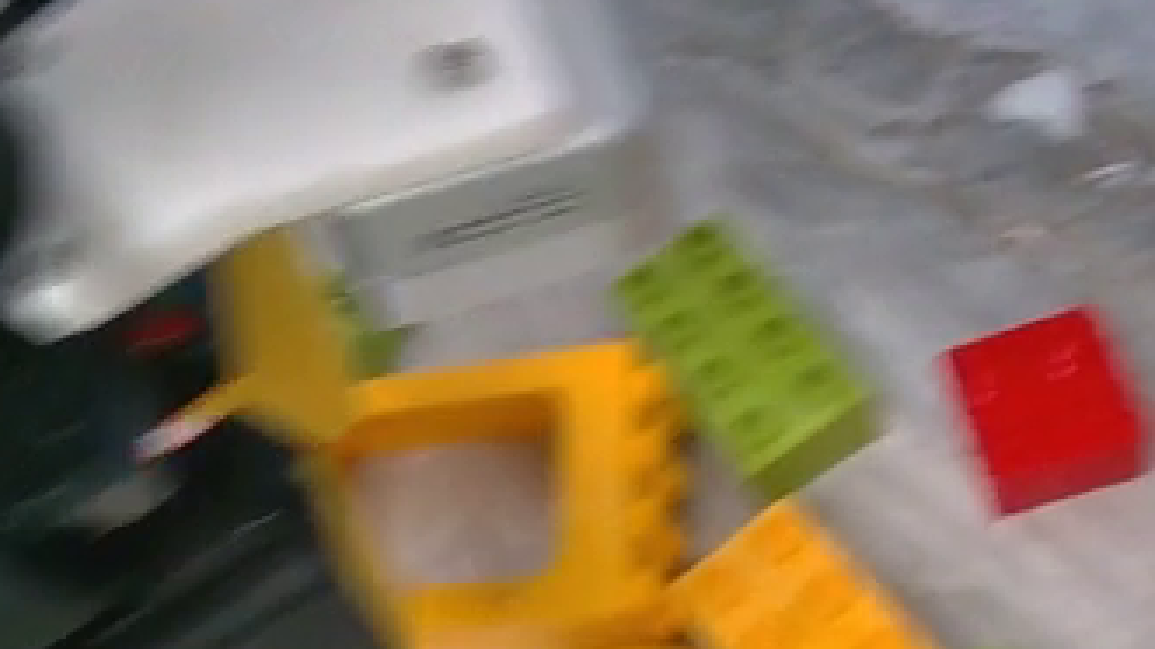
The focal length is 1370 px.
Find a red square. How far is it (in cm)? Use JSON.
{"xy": [1055, 420], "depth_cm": 26.4}
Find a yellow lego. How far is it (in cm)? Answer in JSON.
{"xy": [790, 619], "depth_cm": 26.9}
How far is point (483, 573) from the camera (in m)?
0.322
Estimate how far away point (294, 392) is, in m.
0.196
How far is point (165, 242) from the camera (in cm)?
15.5
